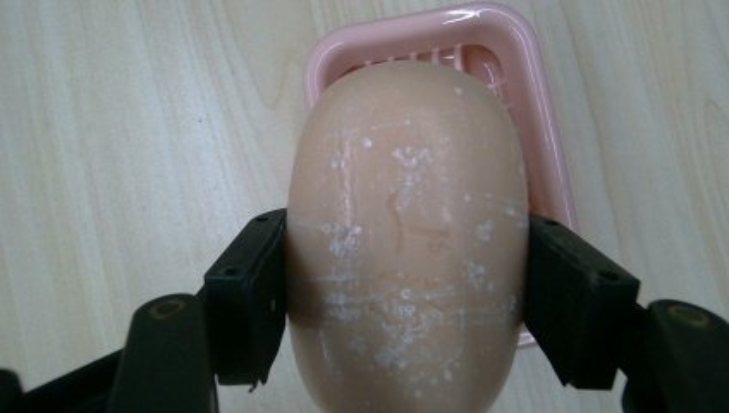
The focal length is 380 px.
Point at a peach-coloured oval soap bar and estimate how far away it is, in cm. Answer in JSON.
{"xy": [406, 248], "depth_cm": 6.9}
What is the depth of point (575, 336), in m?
0.068
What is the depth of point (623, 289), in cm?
6.3
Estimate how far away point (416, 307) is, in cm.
6.9
